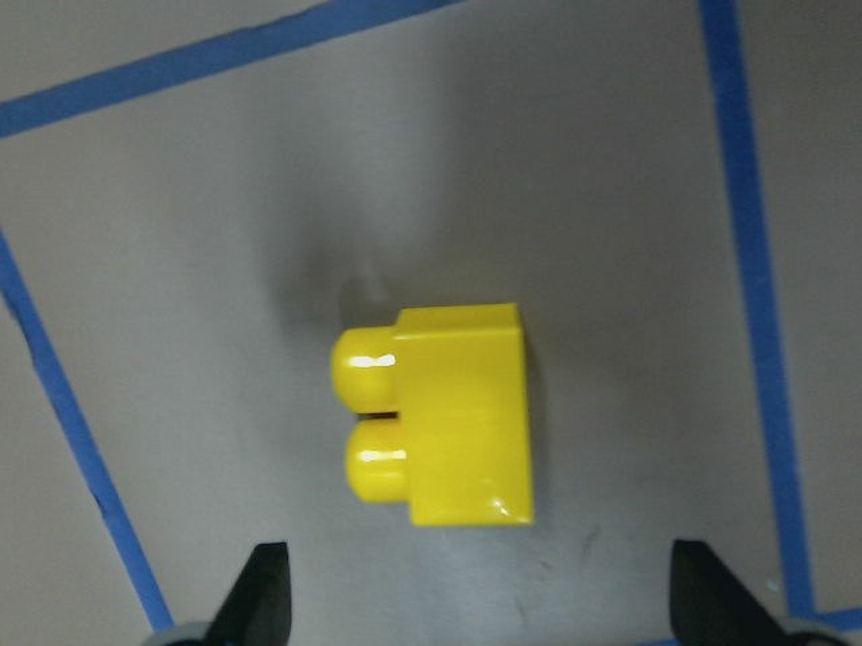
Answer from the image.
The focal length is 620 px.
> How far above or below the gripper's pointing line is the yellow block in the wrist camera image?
1.7 centimetres up
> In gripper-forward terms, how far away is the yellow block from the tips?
2.5 centimetres
